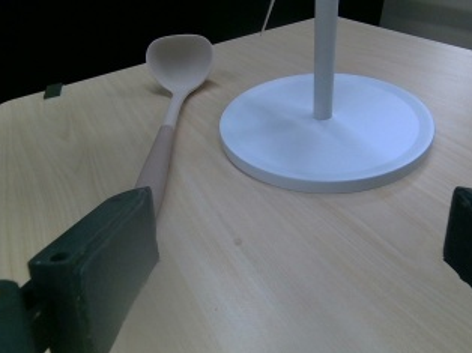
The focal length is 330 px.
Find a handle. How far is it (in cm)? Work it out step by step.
Pixel: (154, 171)
Opposite edges: (143, 165), (168, 170)
Size in the image = √((168 - 143)² + (170 - 165)²) = 25 px
Real size ≈ 2.2 cm
Distance = focal length · real size / size in the image = 330 · 2.2 / 25 = 29.0 cm
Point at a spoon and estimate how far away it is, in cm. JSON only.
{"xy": [178, 53], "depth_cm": 41.5}
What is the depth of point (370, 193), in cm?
25.5
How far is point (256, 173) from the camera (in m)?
0.273
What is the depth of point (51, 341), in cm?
6.0
